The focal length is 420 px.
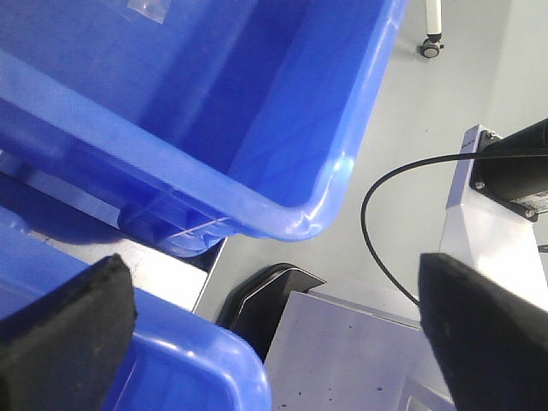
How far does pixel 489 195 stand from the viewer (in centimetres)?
47.3

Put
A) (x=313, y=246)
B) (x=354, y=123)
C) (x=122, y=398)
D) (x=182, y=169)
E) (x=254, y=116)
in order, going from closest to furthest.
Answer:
(x=182, y=169)
(x=354, y=123)
(x=122, y=398)
(x=254, y=116)
(x=313, y=246)

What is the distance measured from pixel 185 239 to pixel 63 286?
206 millimetres

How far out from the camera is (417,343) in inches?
24.19

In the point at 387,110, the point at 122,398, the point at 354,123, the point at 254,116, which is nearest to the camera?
the point at 354,123

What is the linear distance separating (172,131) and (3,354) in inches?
11.30

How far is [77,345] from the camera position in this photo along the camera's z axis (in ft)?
0.241

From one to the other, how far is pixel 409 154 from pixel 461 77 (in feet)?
1.521

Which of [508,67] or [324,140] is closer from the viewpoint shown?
[324,140]

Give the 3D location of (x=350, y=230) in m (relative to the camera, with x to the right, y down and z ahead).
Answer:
(0.238, 0.139, 1.318)

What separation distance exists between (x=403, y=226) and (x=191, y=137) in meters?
1.179

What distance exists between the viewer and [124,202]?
259mm

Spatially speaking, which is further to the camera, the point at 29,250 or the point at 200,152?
the point at 200,152

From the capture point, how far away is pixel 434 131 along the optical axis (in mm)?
1557

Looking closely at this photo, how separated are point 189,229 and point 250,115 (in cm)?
16.4

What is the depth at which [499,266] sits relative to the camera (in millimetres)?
474

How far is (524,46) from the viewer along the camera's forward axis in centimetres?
187.0

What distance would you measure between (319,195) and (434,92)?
1579 mm

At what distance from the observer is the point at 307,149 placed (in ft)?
0.728

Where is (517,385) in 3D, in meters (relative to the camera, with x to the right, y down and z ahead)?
(0.040, 0.033, 0.070)

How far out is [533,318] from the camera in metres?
0.070

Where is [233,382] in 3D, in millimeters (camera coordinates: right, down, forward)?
(-15, 72, 155)

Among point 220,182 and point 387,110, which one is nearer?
point 220,182
